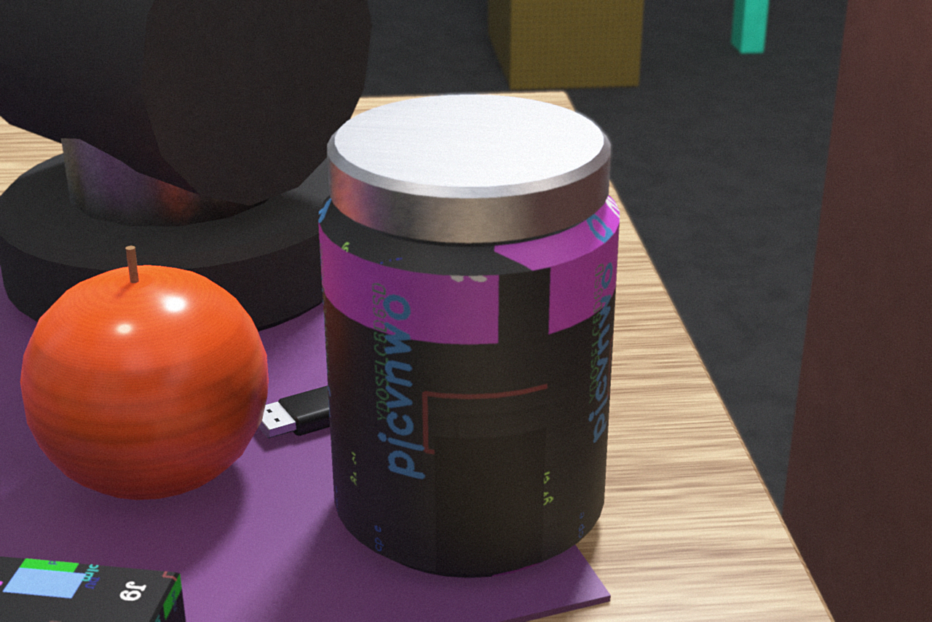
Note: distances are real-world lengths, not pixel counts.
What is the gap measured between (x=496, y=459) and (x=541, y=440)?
12mm

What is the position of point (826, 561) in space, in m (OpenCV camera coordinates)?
(0.217, 0.151, 0.806)

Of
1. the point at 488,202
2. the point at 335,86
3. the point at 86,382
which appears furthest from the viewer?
the point at 335,86

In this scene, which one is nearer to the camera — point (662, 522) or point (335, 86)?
point (662, 522)

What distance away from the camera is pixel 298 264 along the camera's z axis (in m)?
0.475

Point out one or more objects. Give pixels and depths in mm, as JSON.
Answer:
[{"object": "jar", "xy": [469, 329], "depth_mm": 314}]

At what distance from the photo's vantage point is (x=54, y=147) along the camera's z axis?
65.3 cm

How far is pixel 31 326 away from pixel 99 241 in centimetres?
4.6

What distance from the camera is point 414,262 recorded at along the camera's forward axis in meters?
0.310

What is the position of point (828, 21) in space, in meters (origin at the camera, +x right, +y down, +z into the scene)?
(1.079, -0.862, 3.998)

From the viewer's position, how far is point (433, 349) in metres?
0.318

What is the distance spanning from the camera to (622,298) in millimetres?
506

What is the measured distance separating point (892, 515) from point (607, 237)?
0.439 meters

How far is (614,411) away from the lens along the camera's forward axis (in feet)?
1.422

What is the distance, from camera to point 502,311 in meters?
0.313

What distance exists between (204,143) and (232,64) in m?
0.027

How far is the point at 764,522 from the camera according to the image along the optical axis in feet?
1.246

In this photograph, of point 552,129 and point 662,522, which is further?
point 662,522
